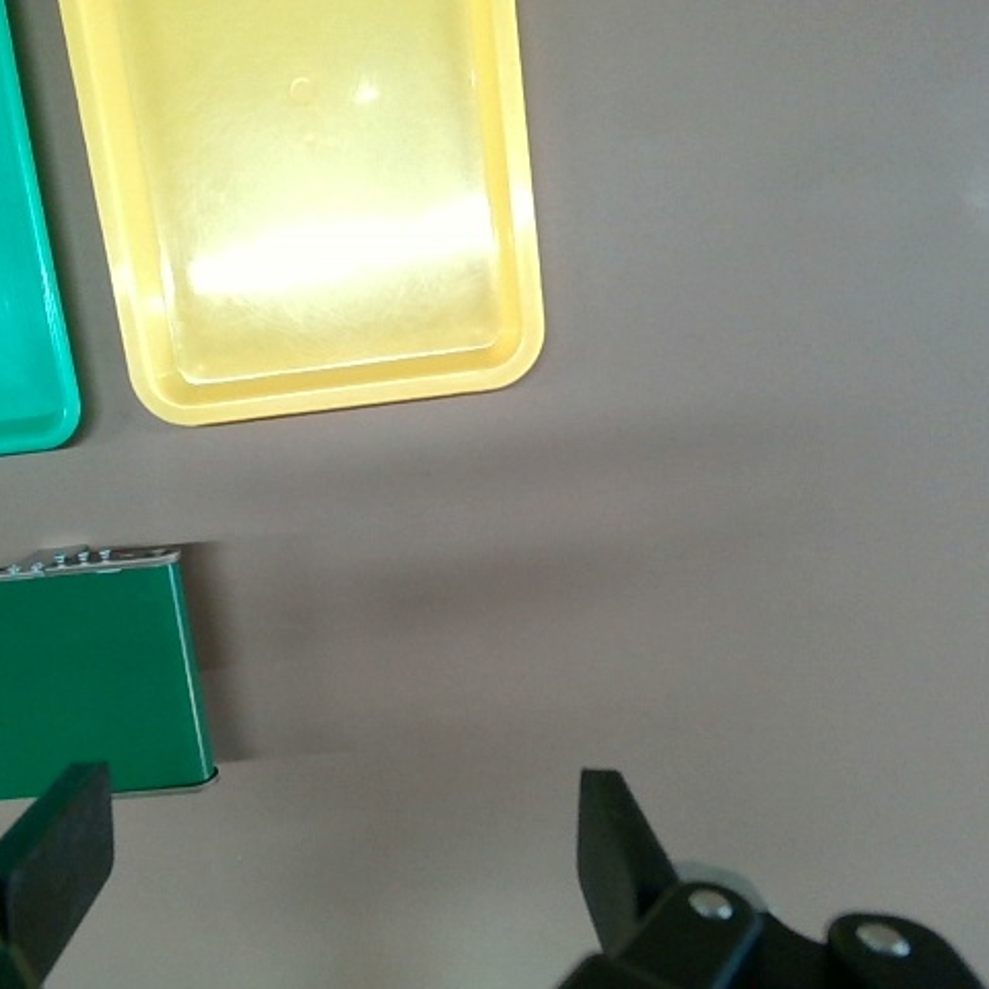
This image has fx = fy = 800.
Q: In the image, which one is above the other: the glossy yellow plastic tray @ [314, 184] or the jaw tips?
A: the glossy yellow plastic tray @ [314, 184]
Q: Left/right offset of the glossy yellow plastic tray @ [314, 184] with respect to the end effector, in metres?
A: left by 0.044 metres
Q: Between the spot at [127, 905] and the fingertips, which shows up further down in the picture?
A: the spot at [127, 905]
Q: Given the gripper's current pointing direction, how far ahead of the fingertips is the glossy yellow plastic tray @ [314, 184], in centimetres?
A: 37.2 centimetres
